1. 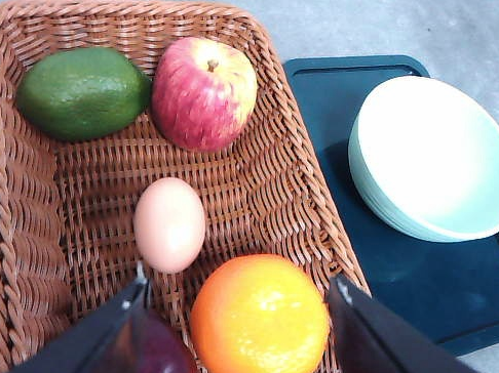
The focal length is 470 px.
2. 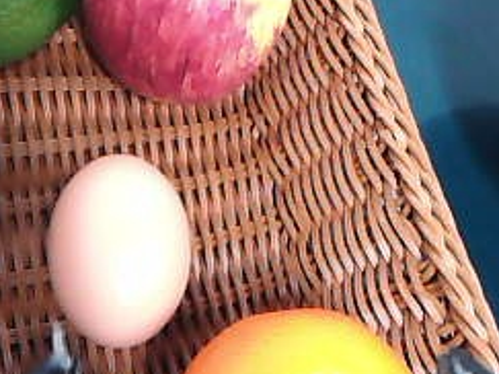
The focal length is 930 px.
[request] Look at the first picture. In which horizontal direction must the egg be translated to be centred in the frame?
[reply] right
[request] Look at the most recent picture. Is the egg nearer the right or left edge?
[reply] left
